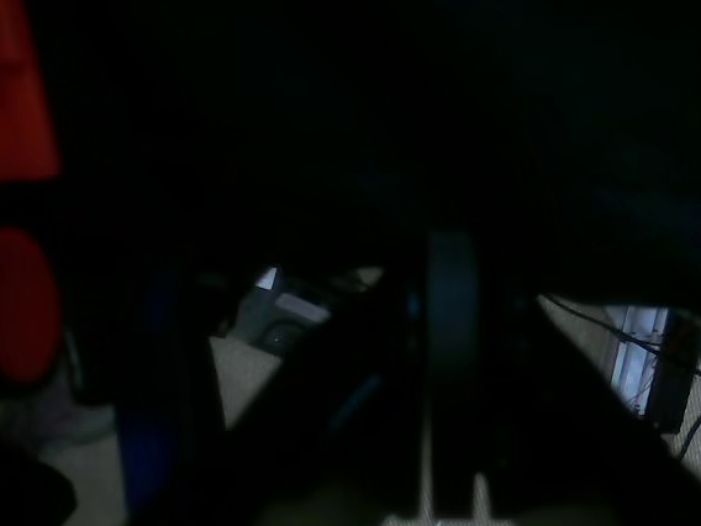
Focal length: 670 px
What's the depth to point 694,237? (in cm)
around 12.0 centimetres
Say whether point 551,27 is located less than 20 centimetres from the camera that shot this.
yes
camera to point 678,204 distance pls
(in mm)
around 119 millimetres
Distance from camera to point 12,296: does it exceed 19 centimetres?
no
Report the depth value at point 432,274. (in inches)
around 3.8 inches
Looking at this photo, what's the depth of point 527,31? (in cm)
around 11.5 centimetres
